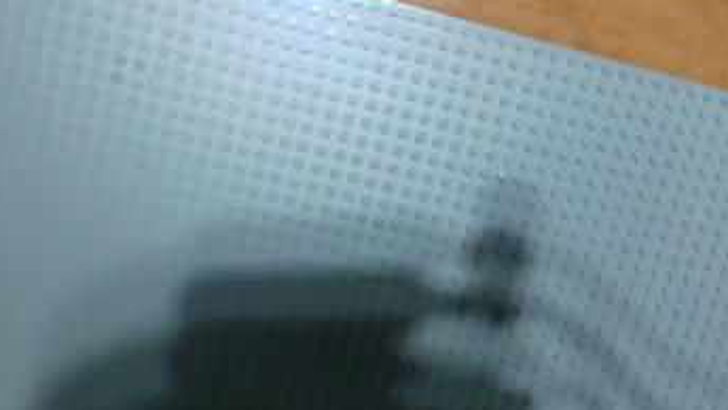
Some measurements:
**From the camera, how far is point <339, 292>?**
about 41.4 centimeters

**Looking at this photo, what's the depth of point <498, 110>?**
about 41.5 centimeters

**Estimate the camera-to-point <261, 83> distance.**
about 40.4 centimeters

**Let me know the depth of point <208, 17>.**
about 40.0 centimeters

